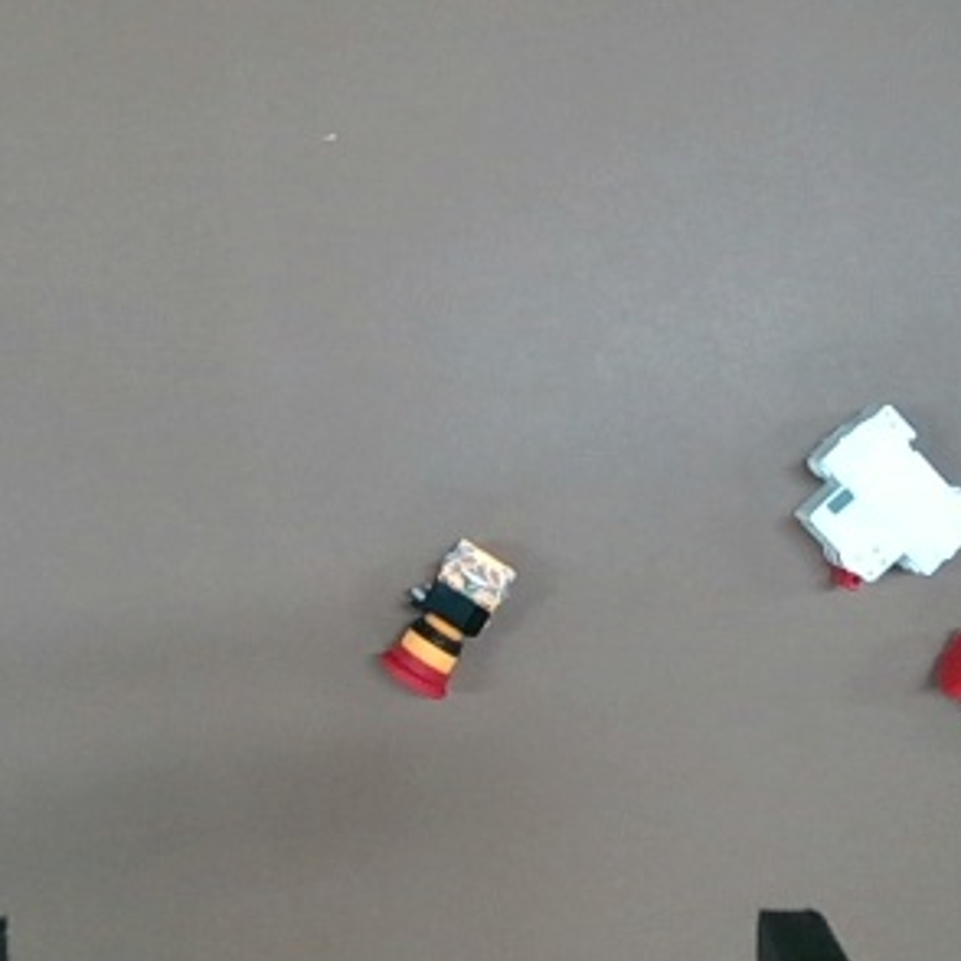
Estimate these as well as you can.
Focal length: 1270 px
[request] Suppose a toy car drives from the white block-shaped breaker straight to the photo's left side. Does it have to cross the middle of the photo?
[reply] Yes
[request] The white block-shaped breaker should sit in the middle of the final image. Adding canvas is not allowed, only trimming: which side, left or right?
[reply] Left
